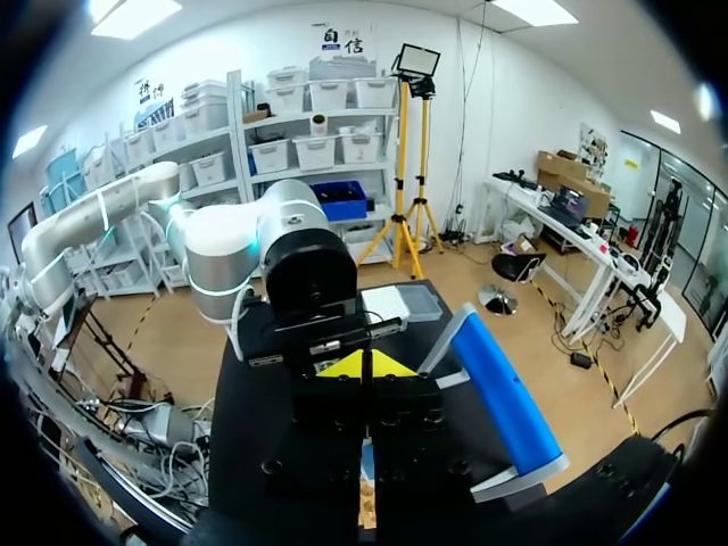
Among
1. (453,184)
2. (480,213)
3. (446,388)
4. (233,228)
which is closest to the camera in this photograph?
(233,228)

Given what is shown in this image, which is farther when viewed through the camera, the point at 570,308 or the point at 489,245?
the point at 489,245

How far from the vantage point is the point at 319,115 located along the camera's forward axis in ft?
4.16

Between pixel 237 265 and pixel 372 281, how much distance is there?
1804 millimetres

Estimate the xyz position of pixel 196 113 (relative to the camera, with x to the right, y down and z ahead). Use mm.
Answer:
(-1249, -1102, 1131)

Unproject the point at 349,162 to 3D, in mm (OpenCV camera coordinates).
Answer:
(-138, -749, 1630)

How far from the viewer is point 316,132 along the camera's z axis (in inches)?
53.63

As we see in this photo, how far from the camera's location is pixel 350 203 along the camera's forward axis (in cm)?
172.8

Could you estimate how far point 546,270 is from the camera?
183.3 cm

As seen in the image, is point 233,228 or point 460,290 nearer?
point 233,228

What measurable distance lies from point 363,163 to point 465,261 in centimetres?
142.5

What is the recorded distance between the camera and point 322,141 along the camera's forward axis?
55.78 inches

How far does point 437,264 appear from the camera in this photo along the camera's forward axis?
2296 mm

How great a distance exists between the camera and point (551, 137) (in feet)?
7.15

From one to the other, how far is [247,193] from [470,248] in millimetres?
2284

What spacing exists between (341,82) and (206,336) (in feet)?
6.94

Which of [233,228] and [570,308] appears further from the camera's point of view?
[570,308]

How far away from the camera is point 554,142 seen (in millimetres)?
2232

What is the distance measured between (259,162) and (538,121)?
318.1 cm

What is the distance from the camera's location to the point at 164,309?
5.534 feet

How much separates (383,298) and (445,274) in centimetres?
163.2

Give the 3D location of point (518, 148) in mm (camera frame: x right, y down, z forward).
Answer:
(1816, -1421, 2253)

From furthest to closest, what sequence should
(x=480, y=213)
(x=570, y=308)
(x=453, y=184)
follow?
(x=480, y=213), (x=453, y=184), (x=570, y=308)
